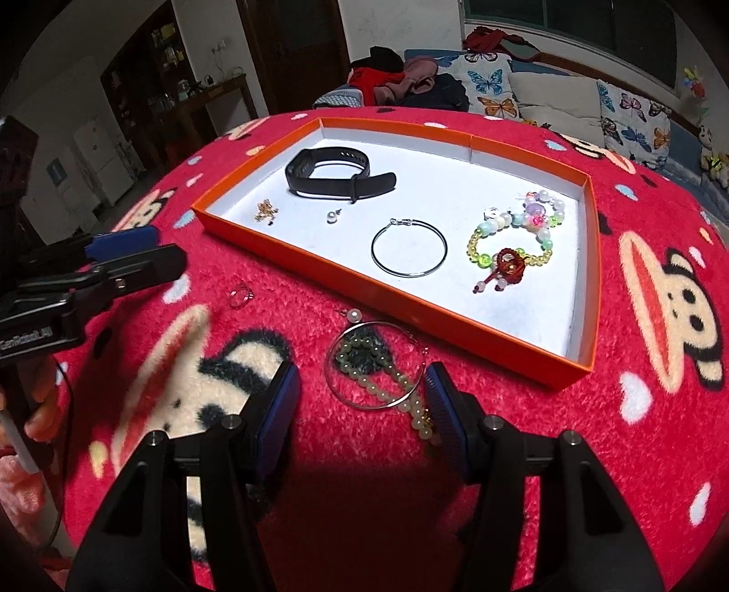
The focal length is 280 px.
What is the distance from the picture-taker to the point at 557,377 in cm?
10.1

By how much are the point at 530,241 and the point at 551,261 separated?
0.02m

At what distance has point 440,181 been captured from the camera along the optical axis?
219 mm

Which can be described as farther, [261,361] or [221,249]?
[221,249]

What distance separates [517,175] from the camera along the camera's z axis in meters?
0.21

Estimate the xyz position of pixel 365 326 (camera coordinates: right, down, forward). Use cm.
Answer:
(0.0, 1.6, 15.0)

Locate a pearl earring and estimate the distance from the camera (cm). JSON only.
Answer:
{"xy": [353, 313], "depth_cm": 14.9}

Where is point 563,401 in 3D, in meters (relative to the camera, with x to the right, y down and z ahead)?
(0.100, 0.053, 0.108)

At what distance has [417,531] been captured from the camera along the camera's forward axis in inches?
3.31

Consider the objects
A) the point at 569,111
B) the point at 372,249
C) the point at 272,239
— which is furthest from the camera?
the point at 569,111

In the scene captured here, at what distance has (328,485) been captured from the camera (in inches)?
3.97

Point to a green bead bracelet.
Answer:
[388,379]

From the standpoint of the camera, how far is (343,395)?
0.13 meters

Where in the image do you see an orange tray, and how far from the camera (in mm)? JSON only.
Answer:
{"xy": [319, 277], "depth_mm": 158}

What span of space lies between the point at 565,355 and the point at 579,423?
38mm

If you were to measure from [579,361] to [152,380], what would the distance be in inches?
9.77

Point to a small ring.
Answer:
[239,294]

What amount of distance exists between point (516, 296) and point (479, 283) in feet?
0.08

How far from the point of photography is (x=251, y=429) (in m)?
0.07

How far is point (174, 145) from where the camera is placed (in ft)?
6.27

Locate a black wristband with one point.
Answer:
(336, 176)

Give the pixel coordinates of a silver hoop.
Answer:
[409,248]

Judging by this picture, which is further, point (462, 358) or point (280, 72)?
point (280, 72)
